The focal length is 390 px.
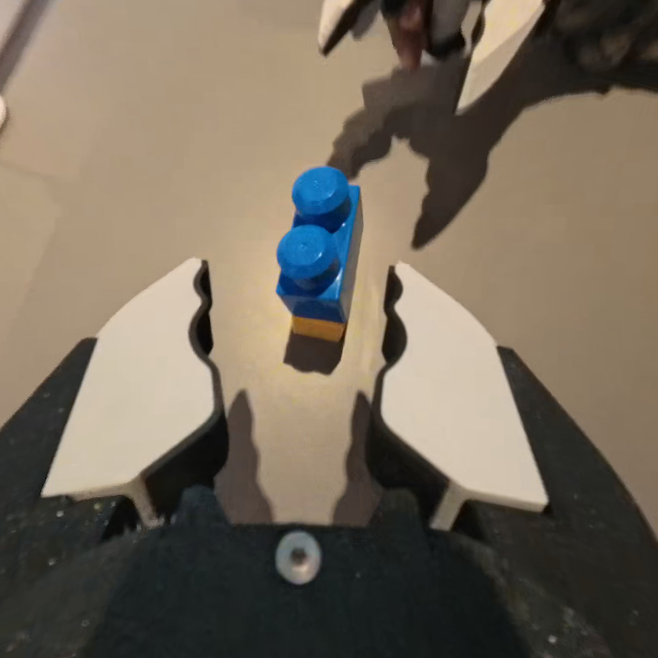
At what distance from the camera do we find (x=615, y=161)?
1.003 ft

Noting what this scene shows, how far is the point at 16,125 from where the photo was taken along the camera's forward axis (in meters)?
0.282

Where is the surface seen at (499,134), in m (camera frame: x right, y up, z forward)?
(0.135, 0.159, 0.306)

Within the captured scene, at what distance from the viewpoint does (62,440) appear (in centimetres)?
6.6

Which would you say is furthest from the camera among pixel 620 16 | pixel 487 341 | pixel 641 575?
pixel 620 16

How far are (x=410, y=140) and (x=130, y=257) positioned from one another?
0.766 ft

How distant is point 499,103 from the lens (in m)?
0.313

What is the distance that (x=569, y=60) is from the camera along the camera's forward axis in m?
0.327

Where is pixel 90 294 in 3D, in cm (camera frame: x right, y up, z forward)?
(-16.7, 2.6, 25.5)

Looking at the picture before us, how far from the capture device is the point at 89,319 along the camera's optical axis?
251 mm

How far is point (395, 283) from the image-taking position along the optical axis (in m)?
0.120

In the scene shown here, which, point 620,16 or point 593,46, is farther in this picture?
point 593,46

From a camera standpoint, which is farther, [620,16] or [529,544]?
[620,16]

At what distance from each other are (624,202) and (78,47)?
47.0cm

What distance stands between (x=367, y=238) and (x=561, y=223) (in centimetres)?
14.3

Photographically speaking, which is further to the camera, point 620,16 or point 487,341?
point 620,16

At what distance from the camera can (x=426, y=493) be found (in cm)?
7.1

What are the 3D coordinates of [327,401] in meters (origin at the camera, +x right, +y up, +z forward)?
(-0.002, -0.044, 0.249)

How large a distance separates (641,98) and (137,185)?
41.7 centimetres

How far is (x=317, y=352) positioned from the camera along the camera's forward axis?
256mm

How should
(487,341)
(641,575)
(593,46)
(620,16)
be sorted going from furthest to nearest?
(593,46) > (620,16) > (487,341) > (641,575)

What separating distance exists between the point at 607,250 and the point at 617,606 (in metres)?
0.296

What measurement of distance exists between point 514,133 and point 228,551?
13.96 inches
